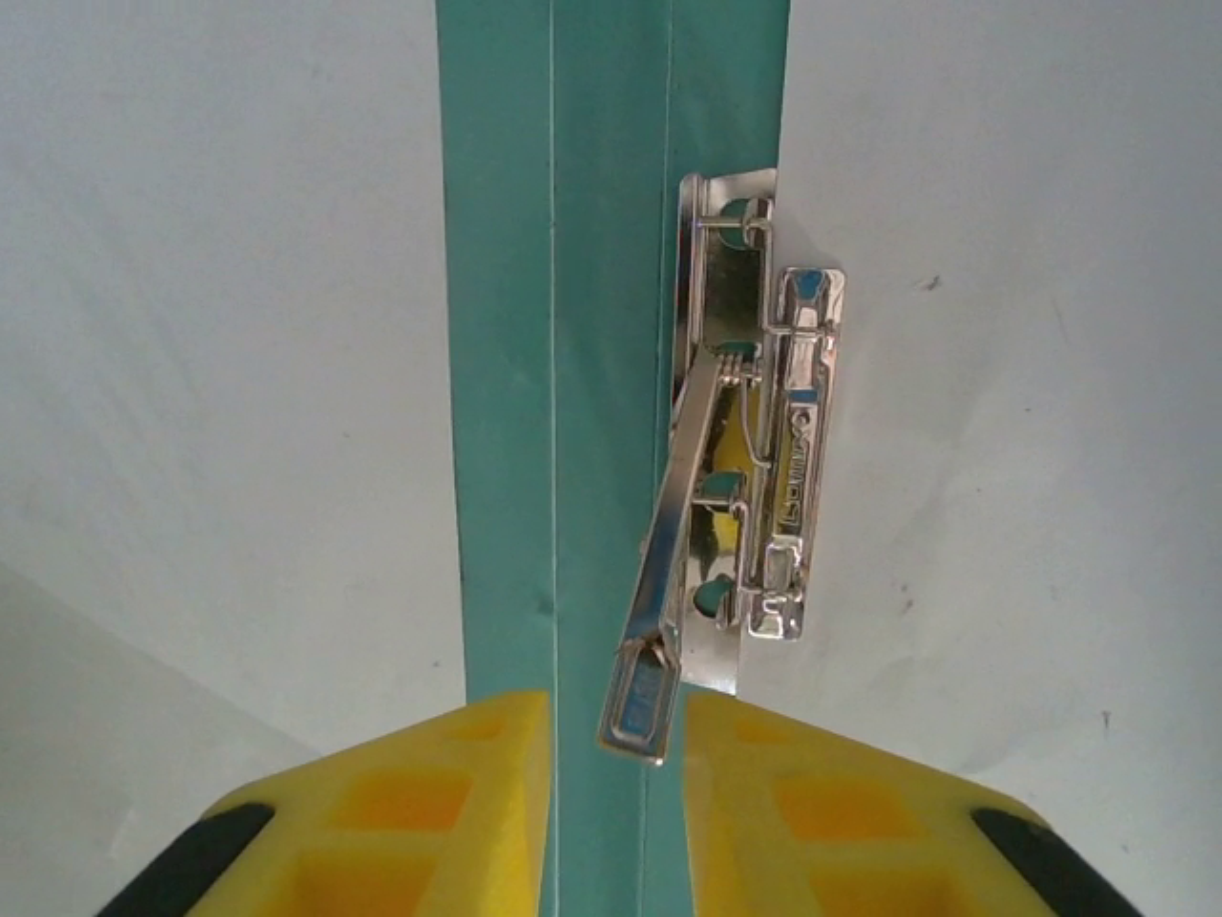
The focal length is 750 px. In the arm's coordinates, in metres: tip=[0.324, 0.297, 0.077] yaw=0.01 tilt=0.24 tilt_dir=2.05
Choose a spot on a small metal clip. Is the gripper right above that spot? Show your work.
Small metal clip: at (722, 574)
Where the gripper would land: (619, 720)
Offset right in the picture ≈ 0.014 m
Offset up in the picture ≈ 0.000 m
Picture right, in the arm's axes = (cos(yaw), sin(yaw)) = (cos(0.01), sin(0.01)) = (1.000, 0.010)
Picture up, in the arm's axes = (-sin(yaw), cos(yaw)) = (-0.010, 1.000)
Move = offset right × picture right + offset up × picture up = 0.014 × (1.000, 0.010) + 0.000 × (-0.010, 1.000) = (0.014, 0.000) m
Target = tip + move = (0.324, 0.297) + (0.014, 0.000) = (0.338, 0.297) m
Distance to move = √(0.014² + 0.000²) = 0.014 m
Lined up (within 0.02 m)? 0.014 < 0.02, so yes
